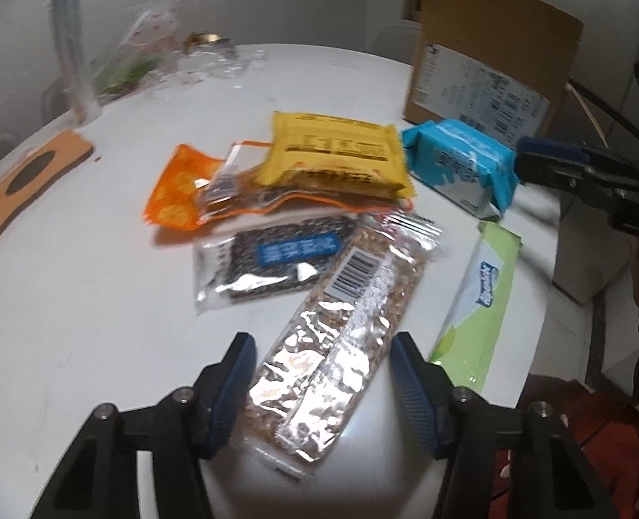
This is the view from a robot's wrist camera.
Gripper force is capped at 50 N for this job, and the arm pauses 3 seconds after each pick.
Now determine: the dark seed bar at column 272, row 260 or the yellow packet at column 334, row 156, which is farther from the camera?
the yellow packet
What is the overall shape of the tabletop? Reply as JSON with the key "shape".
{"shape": "round"}
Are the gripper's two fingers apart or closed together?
Apart
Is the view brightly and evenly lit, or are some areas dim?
Some areas are dim
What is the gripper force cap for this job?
50 N
